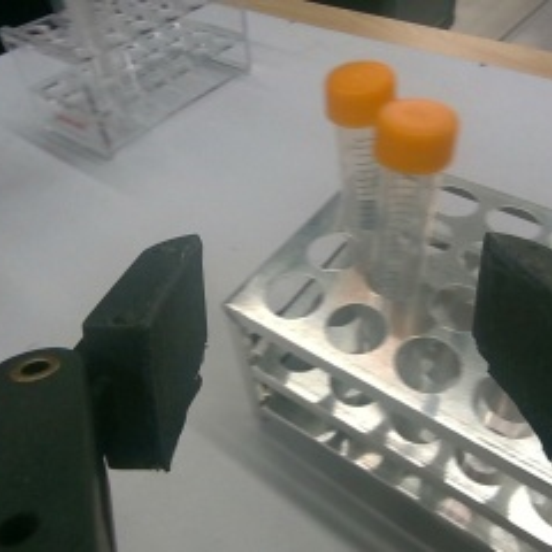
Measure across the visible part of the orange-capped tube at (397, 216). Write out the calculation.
Actual size ≈ 5.9 cm
Endpoints: (380, 294), (423, 101)
Size in the image = √((423 − 380)² + (294 − 101)²) = 198 px
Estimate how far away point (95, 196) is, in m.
0.32
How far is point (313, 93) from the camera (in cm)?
39.8
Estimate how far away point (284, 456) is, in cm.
19.9
